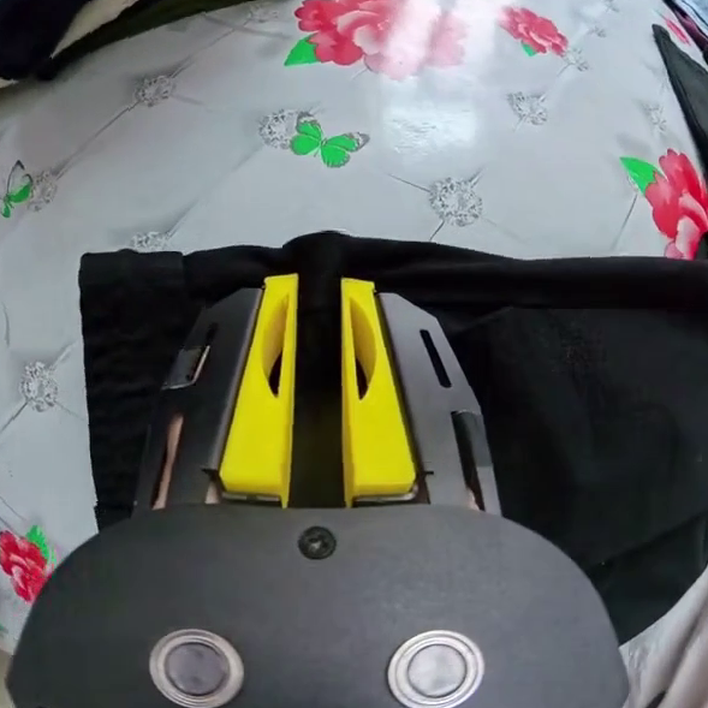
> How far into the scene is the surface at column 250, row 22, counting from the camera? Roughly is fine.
18 cm
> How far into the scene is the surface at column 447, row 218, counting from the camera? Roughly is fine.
20 cm
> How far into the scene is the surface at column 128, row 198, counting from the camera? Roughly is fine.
18 cm
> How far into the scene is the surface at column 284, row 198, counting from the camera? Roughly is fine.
19 cm
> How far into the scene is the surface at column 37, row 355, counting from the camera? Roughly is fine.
17 cm
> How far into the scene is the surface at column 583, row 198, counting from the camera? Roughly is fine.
21 cm
